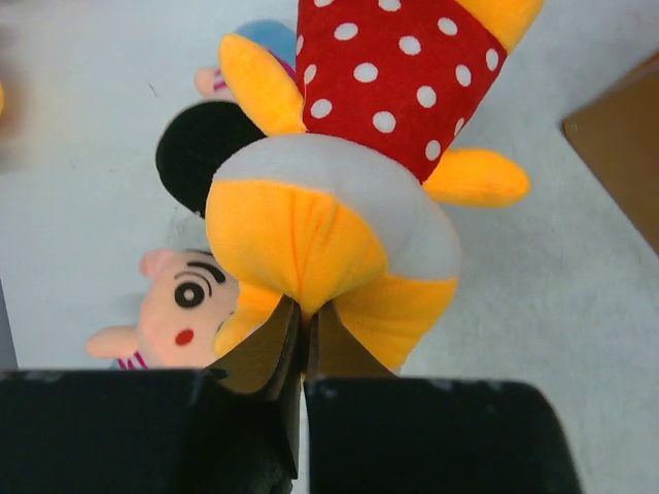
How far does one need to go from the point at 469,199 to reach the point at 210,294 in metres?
0.20

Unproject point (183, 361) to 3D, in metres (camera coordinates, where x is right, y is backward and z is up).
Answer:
(-0.103, -0.288, -0.079)

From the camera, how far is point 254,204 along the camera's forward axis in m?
0.13

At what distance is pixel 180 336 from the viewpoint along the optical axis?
28.9 centimetres

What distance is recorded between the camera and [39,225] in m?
0.40

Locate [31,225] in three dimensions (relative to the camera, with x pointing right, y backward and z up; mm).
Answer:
(-296, -400, 26)

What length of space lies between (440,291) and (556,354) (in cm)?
28.0

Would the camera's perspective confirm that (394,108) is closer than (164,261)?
Yes

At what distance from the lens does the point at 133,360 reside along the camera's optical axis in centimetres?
32.6

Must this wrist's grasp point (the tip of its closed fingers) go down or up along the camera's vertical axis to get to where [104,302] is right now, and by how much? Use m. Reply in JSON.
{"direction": "down", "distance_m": 0.033}

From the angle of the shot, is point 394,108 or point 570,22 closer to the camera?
point 394,108

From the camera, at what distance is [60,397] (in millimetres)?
33

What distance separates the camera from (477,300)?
0.37 m

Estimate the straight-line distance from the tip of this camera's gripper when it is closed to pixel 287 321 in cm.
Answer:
4.1

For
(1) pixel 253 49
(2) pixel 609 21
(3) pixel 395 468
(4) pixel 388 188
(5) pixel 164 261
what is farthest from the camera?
(2) pixel 609 21

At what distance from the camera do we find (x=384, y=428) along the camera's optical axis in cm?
3.1

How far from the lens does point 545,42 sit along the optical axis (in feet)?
1.16

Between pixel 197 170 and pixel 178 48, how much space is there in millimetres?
166

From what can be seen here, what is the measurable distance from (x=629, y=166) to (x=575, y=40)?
0.13 metres

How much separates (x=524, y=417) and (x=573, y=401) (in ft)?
1.36

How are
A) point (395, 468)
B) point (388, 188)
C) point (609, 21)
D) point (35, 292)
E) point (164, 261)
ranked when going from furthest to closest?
1. point (35, 292)
2. point (609, 21)
3. point (164, 261)
4. point (388, 188)
5. point (395, 468)

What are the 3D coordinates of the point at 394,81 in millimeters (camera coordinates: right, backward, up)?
(25, -146, 62)

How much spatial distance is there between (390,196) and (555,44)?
0.33 meters

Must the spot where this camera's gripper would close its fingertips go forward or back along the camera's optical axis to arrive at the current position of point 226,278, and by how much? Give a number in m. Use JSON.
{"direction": "forward", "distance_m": 0.161}

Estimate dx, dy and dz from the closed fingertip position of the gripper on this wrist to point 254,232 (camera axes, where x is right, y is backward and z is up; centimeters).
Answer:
(-1.8, 2.0, 2.3)

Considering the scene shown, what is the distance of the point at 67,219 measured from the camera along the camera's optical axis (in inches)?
15.61

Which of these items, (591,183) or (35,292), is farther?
(35,292)
